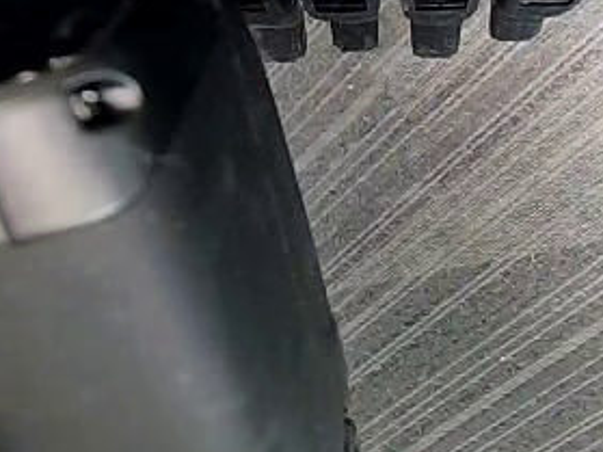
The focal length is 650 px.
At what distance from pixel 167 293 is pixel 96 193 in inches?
0.42

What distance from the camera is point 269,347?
0.215 feet

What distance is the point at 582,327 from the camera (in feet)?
2.13

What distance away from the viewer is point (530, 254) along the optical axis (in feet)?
2.11

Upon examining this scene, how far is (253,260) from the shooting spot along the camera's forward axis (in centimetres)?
6.3

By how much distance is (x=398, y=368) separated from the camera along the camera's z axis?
0.74 m

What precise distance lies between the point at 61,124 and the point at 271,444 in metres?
0.04

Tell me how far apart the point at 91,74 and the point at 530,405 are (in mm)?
736

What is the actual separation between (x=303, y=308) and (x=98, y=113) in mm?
34

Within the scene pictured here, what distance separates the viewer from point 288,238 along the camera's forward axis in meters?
0.07

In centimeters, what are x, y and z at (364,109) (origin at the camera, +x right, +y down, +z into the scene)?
(6.5, -11.9, 65.5)

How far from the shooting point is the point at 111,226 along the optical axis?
2.02 inches

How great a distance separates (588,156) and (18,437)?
0.61m

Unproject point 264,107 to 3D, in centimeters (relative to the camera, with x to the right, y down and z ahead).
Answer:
(-0.4, -1.3, 7.2)

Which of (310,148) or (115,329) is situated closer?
(115,329)

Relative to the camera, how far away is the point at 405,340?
0.73 meters

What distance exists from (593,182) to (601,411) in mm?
256

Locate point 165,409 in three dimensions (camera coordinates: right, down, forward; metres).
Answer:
(-0.012, 0.016, 0.061)

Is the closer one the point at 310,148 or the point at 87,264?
the point at 87,264

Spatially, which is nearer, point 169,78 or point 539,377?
point 169,78

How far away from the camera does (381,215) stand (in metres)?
0.69
